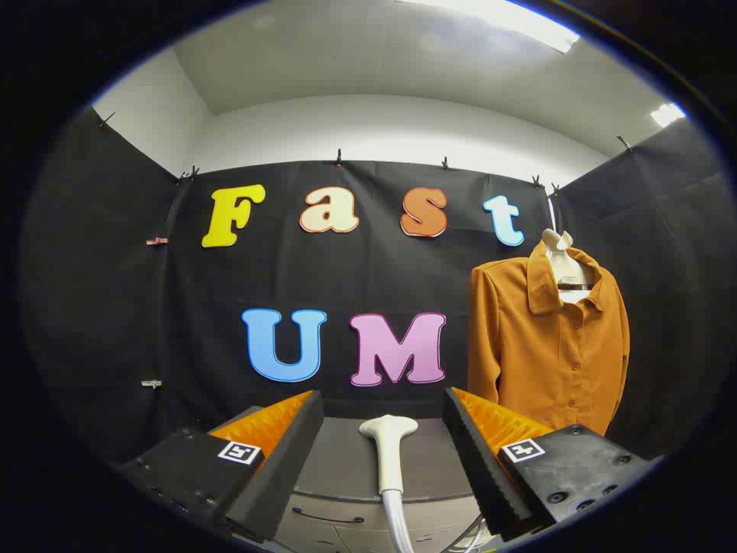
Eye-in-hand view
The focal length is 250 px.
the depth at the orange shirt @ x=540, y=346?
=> 37.1 cm.
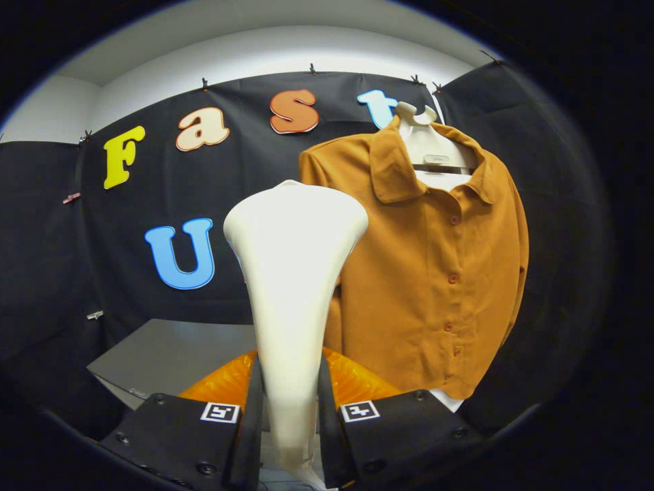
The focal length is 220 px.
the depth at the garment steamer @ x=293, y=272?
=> 11.7 cm.
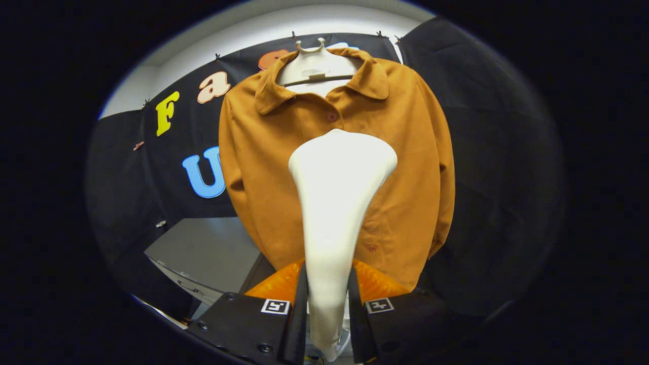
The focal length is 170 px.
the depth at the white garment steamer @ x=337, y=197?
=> 12.1 cm.
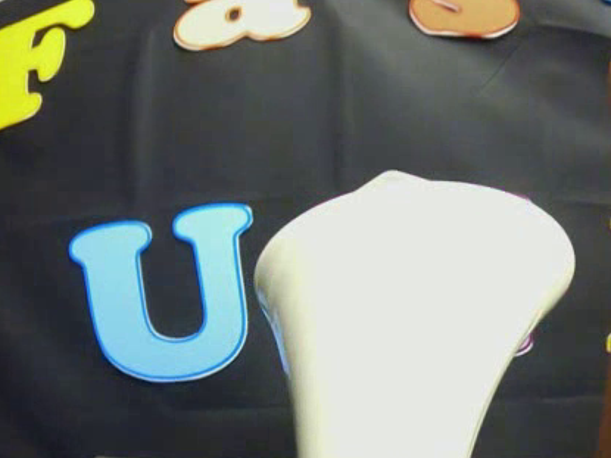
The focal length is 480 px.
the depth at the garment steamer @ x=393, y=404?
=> 10.9 cm.
